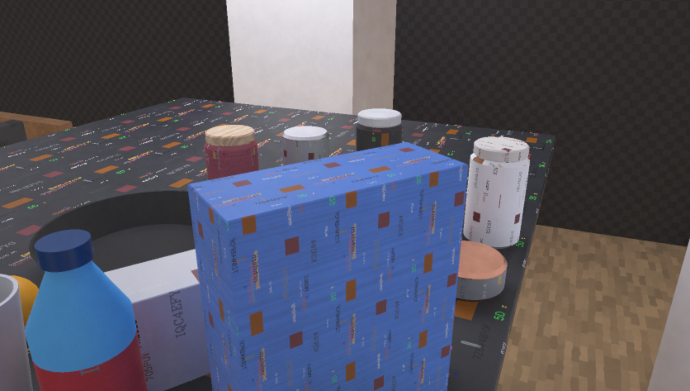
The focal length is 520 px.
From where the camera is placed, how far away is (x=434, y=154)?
1.142 ft

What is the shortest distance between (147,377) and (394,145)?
276mm

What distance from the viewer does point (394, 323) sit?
0.340m

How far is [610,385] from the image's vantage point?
169.2 cm

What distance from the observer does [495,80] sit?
2.651 m

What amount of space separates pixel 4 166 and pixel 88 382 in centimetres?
85.1

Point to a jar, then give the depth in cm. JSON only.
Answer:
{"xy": [496, 191], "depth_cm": 63.8}

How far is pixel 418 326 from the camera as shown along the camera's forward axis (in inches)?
13.98

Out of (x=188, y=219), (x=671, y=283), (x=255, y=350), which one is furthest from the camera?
(x=671, y=283)

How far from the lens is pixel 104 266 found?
62.3cm

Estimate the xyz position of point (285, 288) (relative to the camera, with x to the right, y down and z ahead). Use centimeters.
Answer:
(-3.3, 5.0, 28.1)

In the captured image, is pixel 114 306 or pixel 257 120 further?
pixel 257 120

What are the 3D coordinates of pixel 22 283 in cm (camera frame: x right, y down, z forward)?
(-30.7, 8.3, 49.1)

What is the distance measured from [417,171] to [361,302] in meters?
0.087

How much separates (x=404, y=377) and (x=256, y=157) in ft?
1.487

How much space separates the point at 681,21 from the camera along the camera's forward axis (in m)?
2.279

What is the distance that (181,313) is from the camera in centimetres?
42.2

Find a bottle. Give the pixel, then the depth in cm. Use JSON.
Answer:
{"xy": [82, 324], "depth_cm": 30.3}

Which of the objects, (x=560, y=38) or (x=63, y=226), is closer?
(x=63, y=226)
